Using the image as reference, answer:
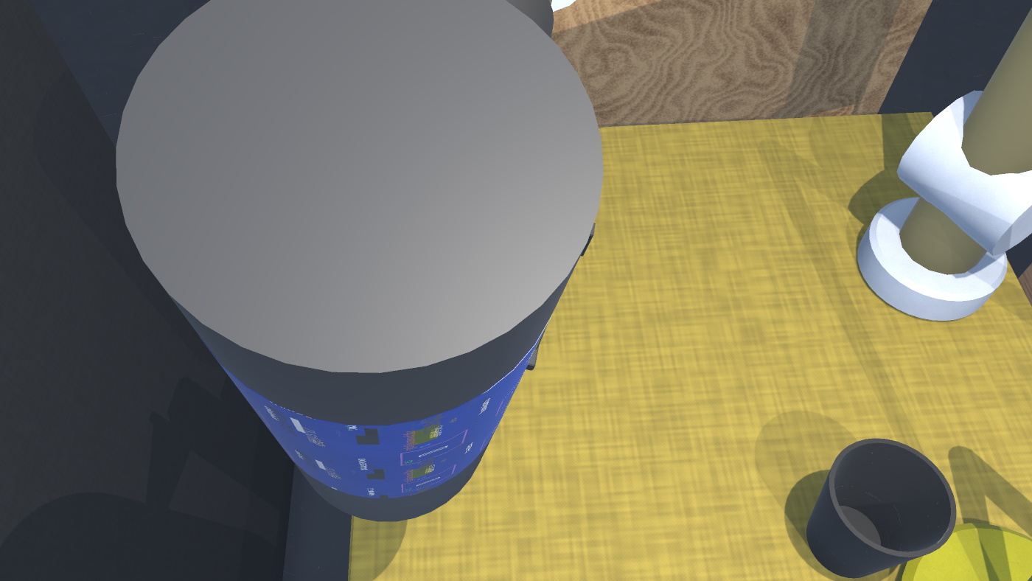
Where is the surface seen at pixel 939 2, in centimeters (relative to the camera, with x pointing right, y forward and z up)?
(108.6, 204.1, 73.8)

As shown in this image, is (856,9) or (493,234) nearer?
(493,234)

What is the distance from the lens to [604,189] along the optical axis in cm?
70.0

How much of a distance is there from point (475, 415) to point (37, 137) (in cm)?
57.6

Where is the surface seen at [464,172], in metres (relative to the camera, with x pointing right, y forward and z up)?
(-0.010, 0.147, 0.022)

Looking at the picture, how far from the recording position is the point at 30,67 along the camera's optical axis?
611mm

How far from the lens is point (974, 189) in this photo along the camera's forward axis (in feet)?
1.73

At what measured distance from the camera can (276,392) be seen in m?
0.15

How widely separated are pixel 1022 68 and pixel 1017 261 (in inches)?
51.32

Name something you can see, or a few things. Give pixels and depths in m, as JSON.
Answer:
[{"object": "cup", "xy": [879, 509], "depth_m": 0.515}]

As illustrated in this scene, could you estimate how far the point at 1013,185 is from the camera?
51.1cm

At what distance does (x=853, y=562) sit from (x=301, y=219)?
44.8 centimetres

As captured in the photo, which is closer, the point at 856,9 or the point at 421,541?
the point at 421,541

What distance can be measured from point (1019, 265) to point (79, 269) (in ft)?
5.32

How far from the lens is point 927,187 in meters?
0.56

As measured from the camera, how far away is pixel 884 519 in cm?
51.4

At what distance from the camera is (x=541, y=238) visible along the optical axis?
144 millimetres

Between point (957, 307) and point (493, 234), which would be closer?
point (493, 234)
